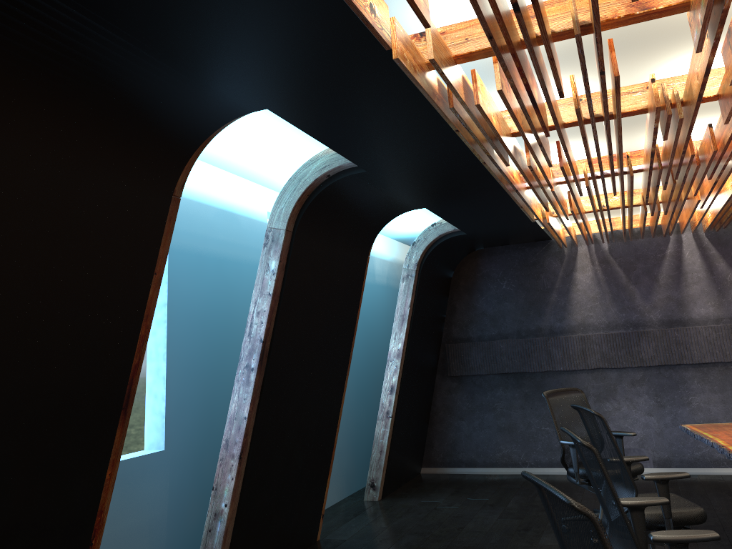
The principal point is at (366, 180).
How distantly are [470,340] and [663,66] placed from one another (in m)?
5.48

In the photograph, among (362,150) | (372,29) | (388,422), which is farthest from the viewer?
(388,422)

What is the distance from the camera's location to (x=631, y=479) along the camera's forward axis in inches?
160

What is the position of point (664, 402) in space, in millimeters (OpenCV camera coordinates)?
(3778, 2806, 7937)

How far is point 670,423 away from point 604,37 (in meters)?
5.93

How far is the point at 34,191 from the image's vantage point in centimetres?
281

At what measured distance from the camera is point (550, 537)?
5.58 meters

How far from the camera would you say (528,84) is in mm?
3099

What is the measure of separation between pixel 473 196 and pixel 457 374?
4068 mm

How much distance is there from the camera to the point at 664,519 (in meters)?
3.96

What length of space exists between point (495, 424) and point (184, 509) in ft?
16.1

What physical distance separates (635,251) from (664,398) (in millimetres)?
1884

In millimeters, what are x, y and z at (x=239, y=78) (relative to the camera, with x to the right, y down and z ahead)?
(-627, -508, 3116)

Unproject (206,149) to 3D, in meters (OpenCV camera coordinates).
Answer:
(-1.45, -0.28, 5.71)

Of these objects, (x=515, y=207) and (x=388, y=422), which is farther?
(x=388, y=422)

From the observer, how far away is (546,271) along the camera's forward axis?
29.0 feet

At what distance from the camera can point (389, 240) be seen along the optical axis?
421 inches

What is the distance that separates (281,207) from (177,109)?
5.82ft

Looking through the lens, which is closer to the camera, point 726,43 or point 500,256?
point 726,43

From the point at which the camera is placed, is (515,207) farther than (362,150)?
Yes

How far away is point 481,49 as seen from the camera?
122 inches

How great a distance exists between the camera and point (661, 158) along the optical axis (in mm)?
5290

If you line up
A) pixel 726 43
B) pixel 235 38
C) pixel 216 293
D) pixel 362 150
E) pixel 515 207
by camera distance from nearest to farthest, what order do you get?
pixel 235 38 < pixel 726 43 < pixel 362 150 < pixel 216 293 < pixel 515 207
